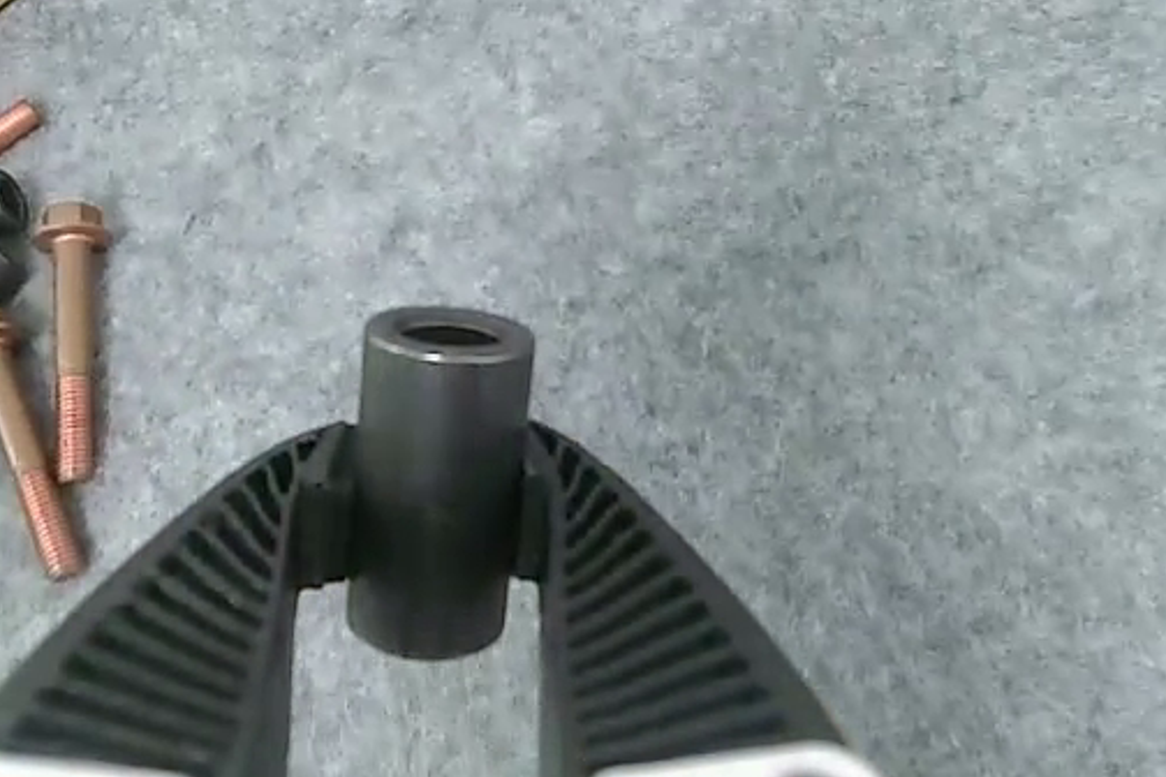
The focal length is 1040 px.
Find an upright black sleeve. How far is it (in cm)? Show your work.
Position in the image: (443, 417)
Edge pixels: (357, 476), (519, 490)
Size in pixels = sqrt((519 - 357)^2 + (490 - 476)^2) = 163 px
Real size ≈ 1.9 cm
Distance = focal length * real size / size in pixels = 1040 * 1.9 / 163 = 12.1 cm
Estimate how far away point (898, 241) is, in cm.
25.4
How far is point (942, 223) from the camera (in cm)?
25.4
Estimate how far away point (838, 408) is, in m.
0.241
